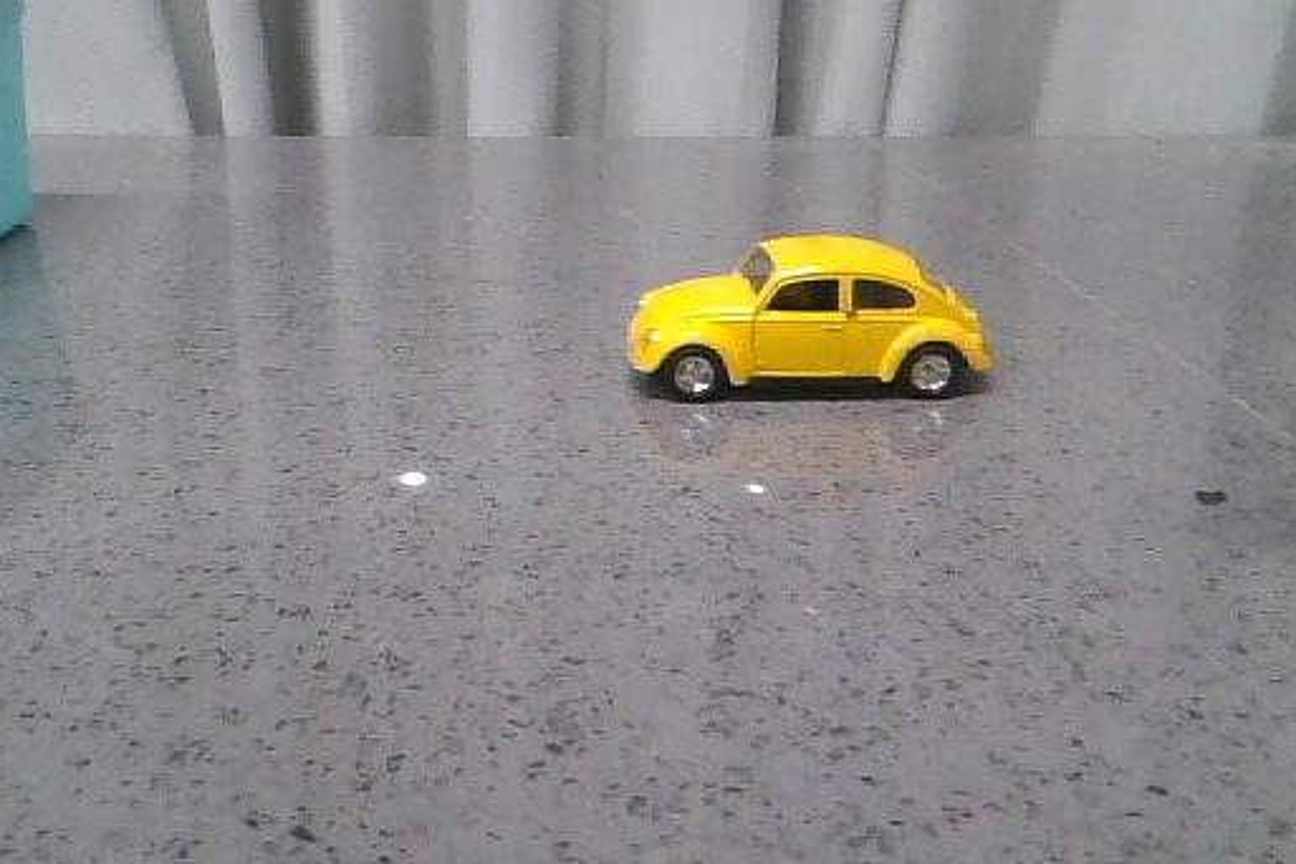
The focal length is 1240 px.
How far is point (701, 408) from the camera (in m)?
0.358
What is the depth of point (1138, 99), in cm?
77.6
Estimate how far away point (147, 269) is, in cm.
77.4
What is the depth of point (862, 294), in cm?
35.2
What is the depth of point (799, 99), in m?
0.777
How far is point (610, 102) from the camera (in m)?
0.795
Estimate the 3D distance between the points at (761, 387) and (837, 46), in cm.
45.7
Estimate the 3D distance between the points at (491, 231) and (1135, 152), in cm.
40.7
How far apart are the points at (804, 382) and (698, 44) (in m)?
0.441
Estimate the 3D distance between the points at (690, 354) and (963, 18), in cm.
49.0
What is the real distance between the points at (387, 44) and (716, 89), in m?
0.204
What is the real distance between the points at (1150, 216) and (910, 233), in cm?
16.4
